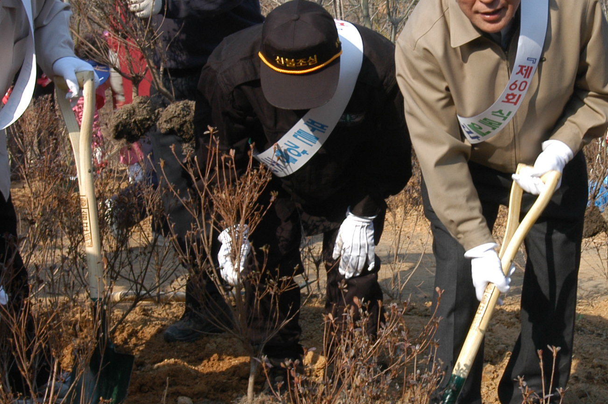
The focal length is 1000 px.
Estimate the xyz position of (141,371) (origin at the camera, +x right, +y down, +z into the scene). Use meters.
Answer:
(-0.67, 0.71, 4.34)

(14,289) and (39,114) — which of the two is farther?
(39,114)

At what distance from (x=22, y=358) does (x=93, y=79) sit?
107 cm

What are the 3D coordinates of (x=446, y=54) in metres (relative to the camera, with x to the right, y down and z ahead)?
(0.47, -0.48, 3.23)

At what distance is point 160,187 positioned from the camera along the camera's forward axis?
439 cm

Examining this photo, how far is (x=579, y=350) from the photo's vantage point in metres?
4.70

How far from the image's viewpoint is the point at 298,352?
411 centimetres

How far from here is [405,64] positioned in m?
3.30

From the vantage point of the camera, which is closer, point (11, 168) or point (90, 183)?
point (90, 183)

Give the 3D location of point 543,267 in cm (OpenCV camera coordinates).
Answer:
(85, 23, 347)

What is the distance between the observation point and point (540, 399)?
344 centimetres

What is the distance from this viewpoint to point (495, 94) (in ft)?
10.8

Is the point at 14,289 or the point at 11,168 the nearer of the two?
the point at 14,289

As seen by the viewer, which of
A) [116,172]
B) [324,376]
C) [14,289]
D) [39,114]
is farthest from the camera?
[39,114]

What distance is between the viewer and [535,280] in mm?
3492

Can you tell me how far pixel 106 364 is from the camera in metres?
3.77

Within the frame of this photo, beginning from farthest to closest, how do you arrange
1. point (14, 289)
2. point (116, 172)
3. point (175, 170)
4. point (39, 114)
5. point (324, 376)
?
1. point (39, 114)
2. point (116, 172)
3. point (175, 170)
4. point (14, 289)
5. point (324, 376)

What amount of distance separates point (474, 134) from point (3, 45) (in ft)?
5.31

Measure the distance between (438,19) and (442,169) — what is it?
50 cm

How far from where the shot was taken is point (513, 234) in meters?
3.30

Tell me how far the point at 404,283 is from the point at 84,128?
1987 millimetres

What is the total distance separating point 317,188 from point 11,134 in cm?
335

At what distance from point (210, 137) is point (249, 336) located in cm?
76
